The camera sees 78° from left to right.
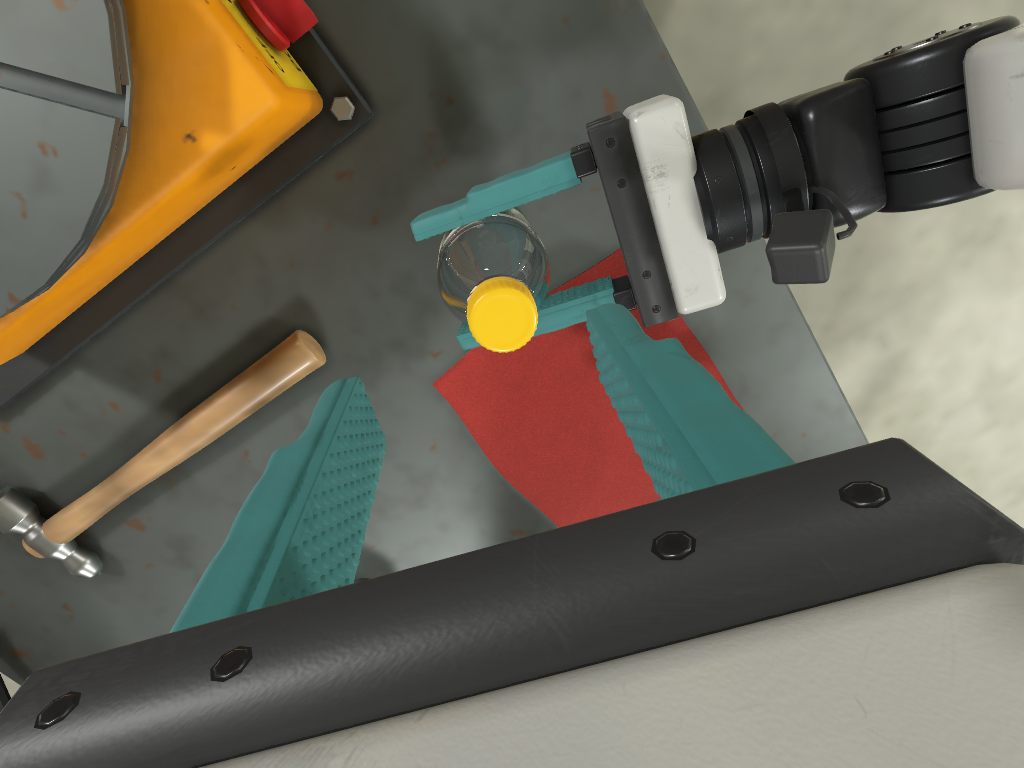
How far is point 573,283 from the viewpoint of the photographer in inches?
19.32

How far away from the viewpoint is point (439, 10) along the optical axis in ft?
1.35

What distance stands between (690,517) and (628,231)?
0.921ft

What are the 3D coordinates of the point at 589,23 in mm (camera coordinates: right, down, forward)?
(52, -242, 422)

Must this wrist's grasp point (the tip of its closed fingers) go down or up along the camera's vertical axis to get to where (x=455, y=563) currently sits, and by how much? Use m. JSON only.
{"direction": "down", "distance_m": 0.023}

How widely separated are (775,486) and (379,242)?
43.4 centimetres

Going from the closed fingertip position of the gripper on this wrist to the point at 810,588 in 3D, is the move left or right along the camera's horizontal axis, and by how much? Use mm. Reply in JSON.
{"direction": "right", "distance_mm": 36}

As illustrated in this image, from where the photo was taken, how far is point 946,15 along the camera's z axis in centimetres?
122.0

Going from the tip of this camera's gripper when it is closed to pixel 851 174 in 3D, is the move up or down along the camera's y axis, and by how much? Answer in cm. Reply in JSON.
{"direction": "up", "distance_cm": 10.0}

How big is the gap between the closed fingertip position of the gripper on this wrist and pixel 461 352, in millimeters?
325

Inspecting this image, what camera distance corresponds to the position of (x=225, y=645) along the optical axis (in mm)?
73

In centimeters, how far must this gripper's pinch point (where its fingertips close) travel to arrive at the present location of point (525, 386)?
33.8

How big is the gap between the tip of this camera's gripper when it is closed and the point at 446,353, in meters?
0.33

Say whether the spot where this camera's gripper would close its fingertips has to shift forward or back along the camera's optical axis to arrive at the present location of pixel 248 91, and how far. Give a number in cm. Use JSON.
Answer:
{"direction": "forward", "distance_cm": 12.3}

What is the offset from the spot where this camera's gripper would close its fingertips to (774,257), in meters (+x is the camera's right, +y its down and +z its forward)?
(0.122, -0.053, 0.085)

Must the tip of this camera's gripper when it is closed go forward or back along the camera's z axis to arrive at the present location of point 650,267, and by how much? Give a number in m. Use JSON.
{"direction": "forward", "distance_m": 0.154}

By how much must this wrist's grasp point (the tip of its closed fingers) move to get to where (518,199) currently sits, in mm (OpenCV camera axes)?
(12, -99, 155)

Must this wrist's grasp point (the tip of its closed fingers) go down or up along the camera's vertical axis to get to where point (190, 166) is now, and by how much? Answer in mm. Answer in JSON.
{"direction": "up", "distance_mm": 110}

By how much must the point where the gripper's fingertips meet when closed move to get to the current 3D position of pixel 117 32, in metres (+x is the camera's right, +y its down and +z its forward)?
(-0.161, -0.150, 0.085)

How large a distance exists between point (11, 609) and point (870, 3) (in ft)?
5.27
